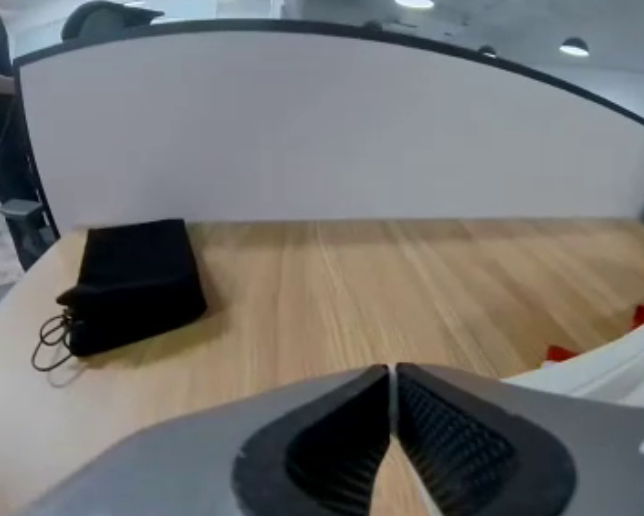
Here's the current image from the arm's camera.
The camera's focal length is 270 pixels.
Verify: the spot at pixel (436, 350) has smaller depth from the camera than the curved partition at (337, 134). yes
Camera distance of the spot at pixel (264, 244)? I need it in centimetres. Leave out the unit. 32.9
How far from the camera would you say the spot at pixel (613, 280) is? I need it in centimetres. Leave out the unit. 24.8
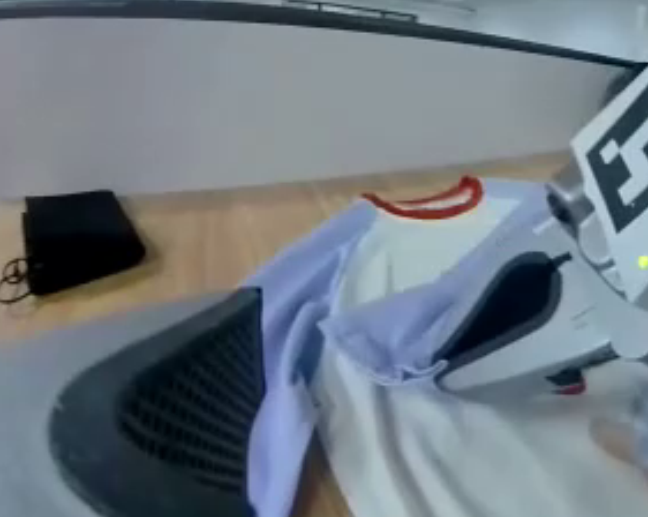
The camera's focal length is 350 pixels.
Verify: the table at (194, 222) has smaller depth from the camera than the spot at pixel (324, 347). no
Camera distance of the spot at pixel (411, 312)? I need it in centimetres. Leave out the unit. 28.6
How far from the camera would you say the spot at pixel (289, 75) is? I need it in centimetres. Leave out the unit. 46.0
